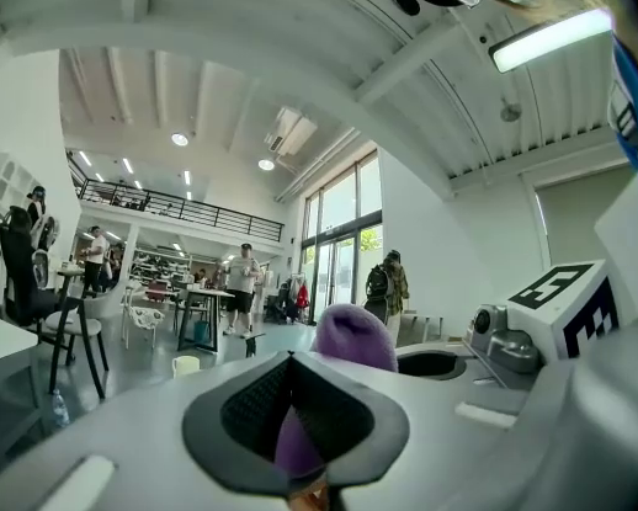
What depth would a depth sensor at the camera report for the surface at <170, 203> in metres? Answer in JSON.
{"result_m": 4.37}
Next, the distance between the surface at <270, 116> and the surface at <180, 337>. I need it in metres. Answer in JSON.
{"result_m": 4.88}
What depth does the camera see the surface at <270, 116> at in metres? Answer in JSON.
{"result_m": 3.79}
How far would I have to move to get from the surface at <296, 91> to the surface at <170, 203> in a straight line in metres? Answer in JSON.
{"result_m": 5.28}
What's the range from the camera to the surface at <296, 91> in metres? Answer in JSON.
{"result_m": 1.18}
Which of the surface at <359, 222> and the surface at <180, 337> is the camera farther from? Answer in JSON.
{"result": "surface at <359, 222>"}
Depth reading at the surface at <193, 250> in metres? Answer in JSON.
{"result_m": 4.85}
